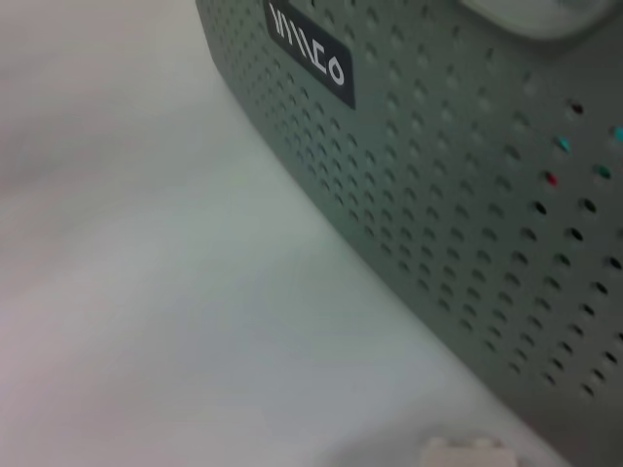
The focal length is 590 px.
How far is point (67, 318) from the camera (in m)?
0.257
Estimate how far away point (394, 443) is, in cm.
21.5
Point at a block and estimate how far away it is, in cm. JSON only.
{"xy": [469, 449], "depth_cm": 20.1}
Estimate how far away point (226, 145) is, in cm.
30.9
